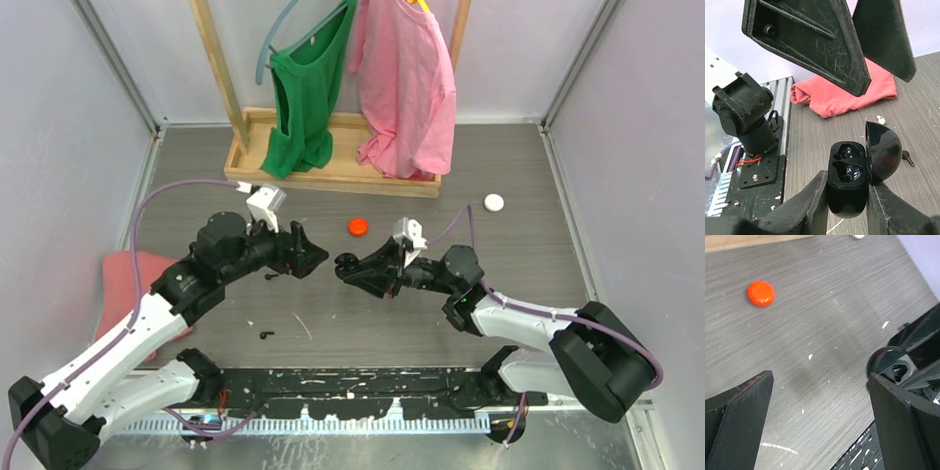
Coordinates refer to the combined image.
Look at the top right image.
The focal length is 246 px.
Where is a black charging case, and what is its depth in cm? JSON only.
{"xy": [844, 173], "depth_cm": 12.8}
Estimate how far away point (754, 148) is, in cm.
46.0
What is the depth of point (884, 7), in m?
0.199
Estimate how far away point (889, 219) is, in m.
0.077
